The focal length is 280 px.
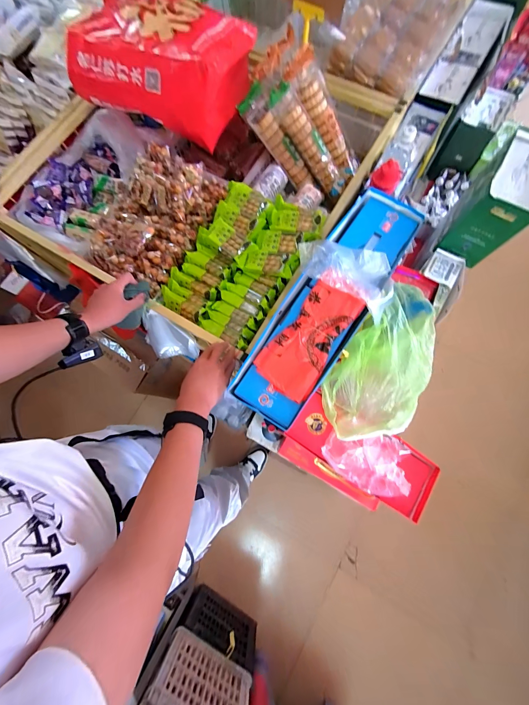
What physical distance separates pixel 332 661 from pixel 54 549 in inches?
65.74

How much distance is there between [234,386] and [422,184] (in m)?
1.692

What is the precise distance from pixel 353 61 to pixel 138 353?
1147 millimetres

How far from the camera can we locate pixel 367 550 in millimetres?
1715

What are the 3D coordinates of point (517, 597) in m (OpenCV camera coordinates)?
(1.199, 1.158, 1.316)

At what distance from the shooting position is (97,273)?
69.7 centimetres

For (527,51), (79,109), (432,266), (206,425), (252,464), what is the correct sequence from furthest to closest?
(527,51), (252,464), (432,266), (79,109), (206,425)

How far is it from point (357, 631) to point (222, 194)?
2.018 m

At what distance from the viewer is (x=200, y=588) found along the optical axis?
1240 millimetres

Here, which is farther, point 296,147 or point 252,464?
point 252,464

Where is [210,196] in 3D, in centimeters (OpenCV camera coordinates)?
(-14.6, -42.5, 75.8)

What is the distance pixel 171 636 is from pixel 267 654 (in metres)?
0.440

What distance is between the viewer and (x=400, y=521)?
1.806m

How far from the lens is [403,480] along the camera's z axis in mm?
672

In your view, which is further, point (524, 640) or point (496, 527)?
point (496, 527)

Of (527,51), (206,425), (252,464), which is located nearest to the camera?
(206,425)

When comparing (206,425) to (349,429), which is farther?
(349,429)

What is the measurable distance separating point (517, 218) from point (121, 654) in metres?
1.328

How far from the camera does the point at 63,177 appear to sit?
0.842 metres

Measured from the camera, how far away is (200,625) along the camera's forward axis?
3.453ft

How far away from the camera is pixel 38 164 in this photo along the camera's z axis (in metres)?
0.821

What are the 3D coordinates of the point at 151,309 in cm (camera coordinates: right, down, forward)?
(-27.4, -10.4, 67.5)

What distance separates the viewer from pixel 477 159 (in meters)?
1.444
